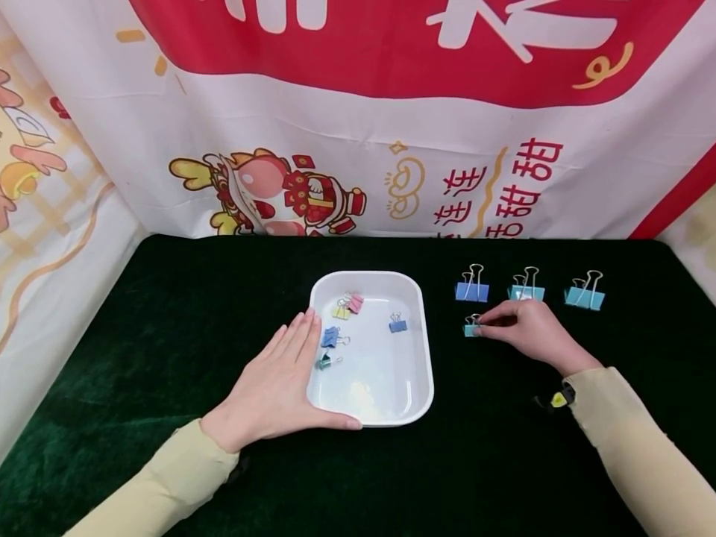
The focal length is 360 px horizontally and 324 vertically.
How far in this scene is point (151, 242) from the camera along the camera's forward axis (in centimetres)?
71.2

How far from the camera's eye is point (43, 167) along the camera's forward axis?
0.48 meters

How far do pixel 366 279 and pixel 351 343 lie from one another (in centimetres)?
12.1

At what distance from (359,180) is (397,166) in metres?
0.07

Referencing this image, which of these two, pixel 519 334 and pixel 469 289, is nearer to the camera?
pixel 519 334

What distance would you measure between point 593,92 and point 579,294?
0.33 metres

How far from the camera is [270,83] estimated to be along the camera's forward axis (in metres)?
0.47

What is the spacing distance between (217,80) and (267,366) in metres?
0.42

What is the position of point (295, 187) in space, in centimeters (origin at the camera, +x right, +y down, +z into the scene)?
(-11.1, -16.0, 63.7)

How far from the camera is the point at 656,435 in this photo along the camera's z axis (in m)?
0.37

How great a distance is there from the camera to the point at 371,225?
686mm

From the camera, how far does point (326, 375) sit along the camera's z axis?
50.6 cm

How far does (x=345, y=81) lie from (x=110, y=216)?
476 millimetres

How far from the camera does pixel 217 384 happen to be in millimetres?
507

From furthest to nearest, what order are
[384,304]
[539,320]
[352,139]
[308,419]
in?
[384,304], [352,139], [539,320], [308,419]

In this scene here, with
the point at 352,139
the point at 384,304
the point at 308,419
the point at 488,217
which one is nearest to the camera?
the point at 308,419

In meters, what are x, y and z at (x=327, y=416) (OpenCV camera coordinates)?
(-0.034, 0.181, 0.394)

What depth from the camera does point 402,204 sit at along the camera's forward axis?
0.64m

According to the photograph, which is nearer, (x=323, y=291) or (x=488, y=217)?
(x=323, y=291)

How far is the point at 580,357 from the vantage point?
43.9 centimetres

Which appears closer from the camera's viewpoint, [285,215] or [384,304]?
[384,304]

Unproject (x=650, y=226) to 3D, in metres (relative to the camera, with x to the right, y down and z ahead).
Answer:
(0.551, -0.087, 0.684)

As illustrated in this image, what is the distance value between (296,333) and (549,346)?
1.055 ft
